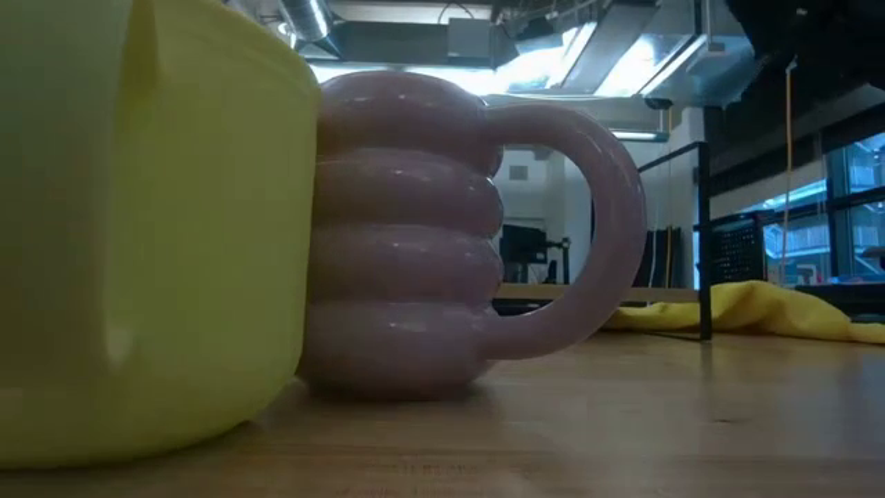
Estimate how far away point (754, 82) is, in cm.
45.9
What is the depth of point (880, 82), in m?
0.387
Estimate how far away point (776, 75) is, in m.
0.452
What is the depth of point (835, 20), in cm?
37.5
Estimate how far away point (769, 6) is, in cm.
42.9
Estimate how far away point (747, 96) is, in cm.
47.6
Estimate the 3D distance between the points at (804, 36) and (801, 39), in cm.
0.5
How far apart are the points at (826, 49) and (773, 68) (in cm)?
6.9
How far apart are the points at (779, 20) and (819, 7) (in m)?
0.047
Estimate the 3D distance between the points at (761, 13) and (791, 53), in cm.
5.1
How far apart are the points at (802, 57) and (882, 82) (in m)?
0.063
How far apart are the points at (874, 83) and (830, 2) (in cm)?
8.6
